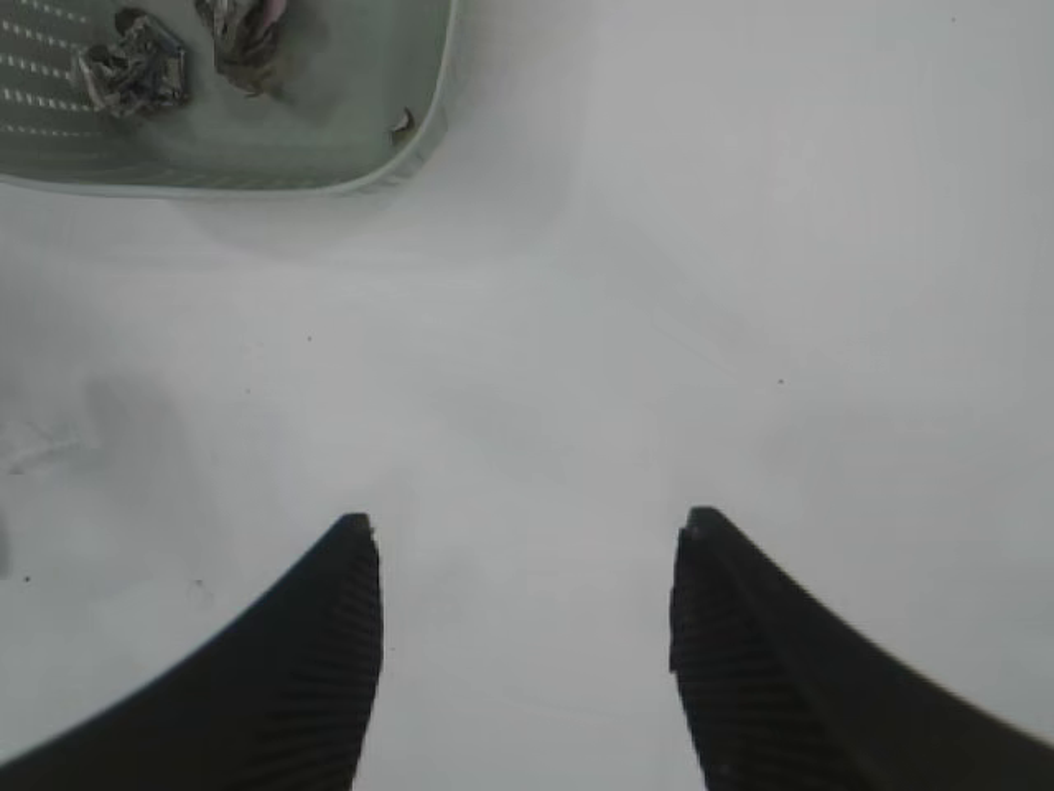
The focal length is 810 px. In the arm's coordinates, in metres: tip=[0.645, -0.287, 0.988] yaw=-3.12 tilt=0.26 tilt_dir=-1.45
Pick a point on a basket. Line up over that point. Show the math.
Basket: pixel (371, 61)
Spot straight below the gripper: (526, 347)
Error right in the image ≈ -0.057 m
Error up in the image ≈ 0.107 m
Image right, in the arm's axes = (cos(yaw), sin(yaw)) = (cos(-3.12), sin(-3.12)) = (-1.000, -0.022)
Image up, in the arm's axes = (-sin(yaw), cos(yaw)) = (0.022, -1.000)
Move = error right × image right + error up × image up = -0.057 × (-1.000, -0.022) + 0.107 × (0.022, -1.000) = (0.059, -0.106) m
Target = tip + move = (0.645, -0.287) + (0.059, -0.106) = (0.704, -0.393) m
Distance to move = √(0.059² + (-0.106)²) = 0.121 m
Lined up already (within 0.02 m)? 0.121 ≥ 0.02, so no
